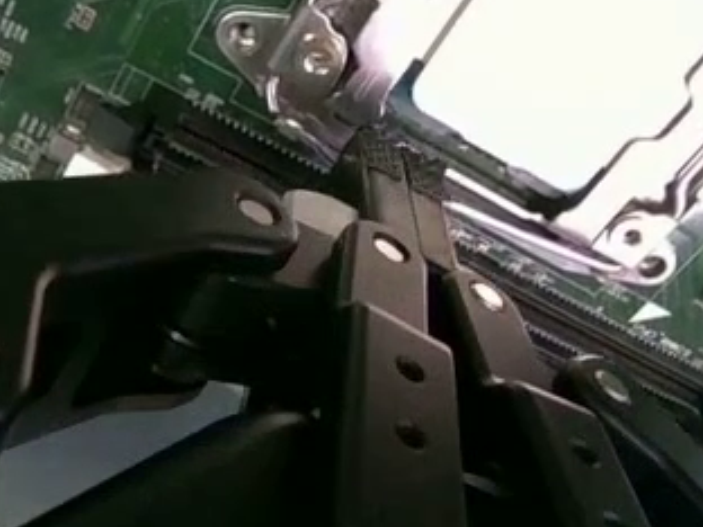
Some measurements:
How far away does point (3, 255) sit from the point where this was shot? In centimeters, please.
8 cm
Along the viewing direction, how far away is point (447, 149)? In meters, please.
0.16 m
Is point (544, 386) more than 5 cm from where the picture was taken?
yes
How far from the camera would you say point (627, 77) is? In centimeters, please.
15 cm
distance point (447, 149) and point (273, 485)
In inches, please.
4 in
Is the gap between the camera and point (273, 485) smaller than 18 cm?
yes
